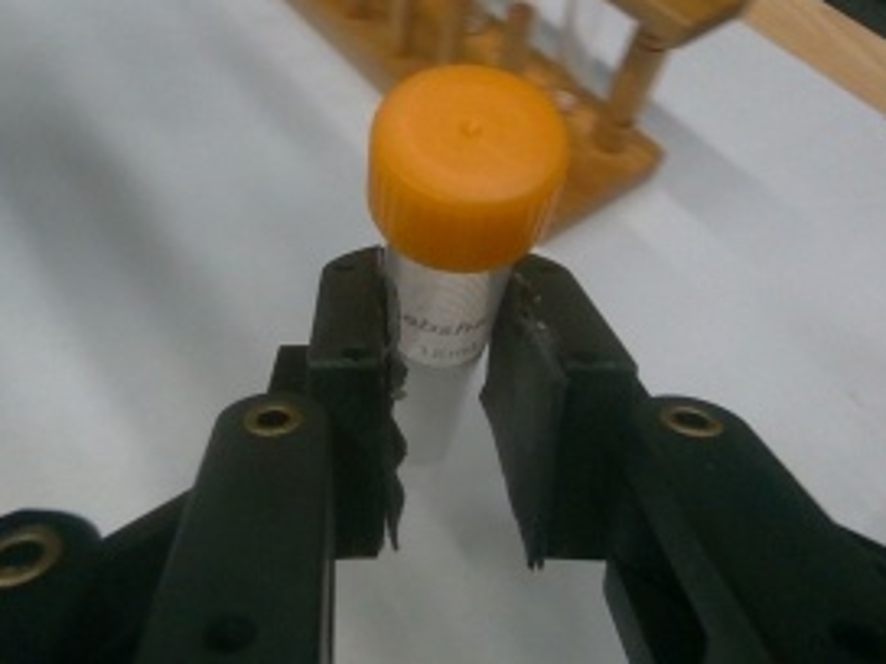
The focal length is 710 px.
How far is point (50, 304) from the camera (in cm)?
23.6
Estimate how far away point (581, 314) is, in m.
0.086
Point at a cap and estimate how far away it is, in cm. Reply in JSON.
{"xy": [470, 135], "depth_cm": 5.9}
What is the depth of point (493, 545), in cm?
20.1
